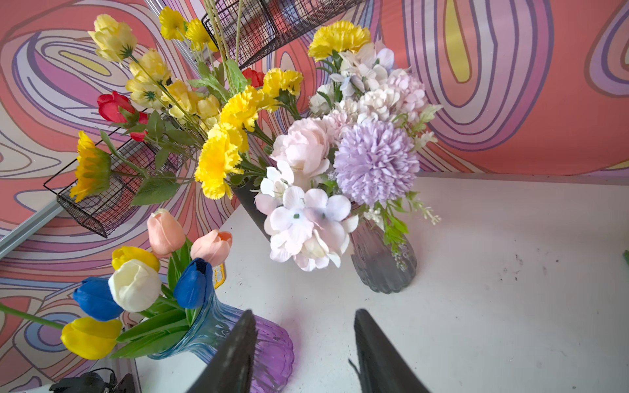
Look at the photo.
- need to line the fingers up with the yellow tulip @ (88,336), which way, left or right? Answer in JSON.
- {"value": "left"}
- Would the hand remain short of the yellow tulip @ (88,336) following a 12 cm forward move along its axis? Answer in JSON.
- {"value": false}
